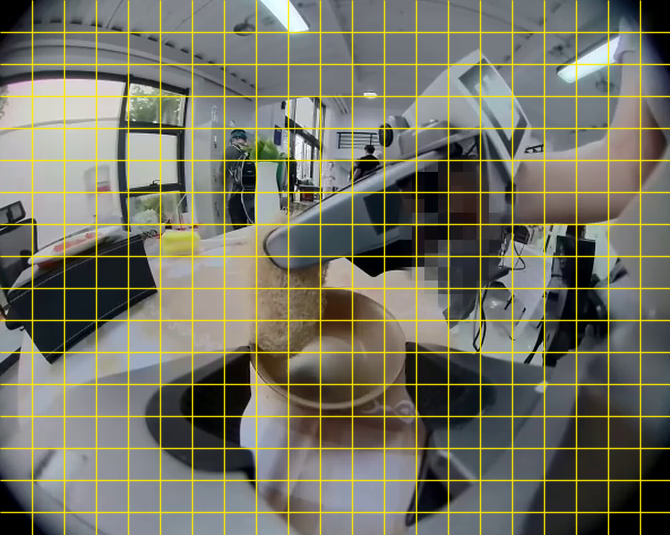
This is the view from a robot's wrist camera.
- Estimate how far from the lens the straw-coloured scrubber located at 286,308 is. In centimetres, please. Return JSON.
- {"value_cm": 11.7}
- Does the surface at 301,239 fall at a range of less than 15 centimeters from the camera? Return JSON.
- {"value": true}
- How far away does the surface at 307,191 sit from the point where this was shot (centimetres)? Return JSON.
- {"value_cm": 403.9}
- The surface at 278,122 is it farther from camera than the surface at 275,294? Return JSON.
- {"value": true}
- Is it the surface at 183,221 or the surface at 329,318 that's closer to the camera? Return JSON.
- {"value": "surface at 329,318"}
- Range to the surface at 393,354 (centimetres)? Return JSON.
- {"value_cm": 8.4}
